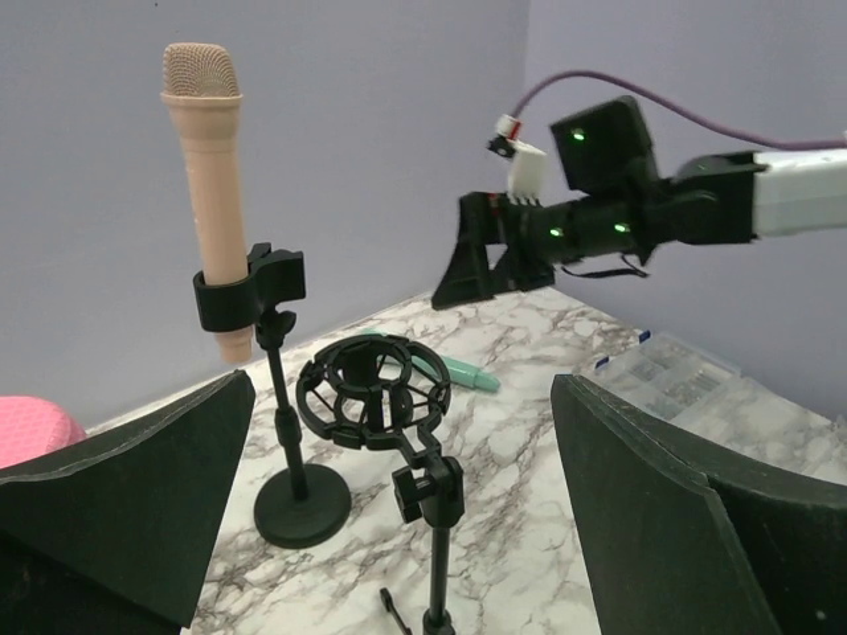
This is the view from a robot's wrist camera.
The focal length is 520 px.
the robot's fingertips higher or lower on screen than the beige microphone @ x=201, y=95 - lower
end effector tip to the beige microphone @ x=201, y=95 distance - 27.7 centimeters
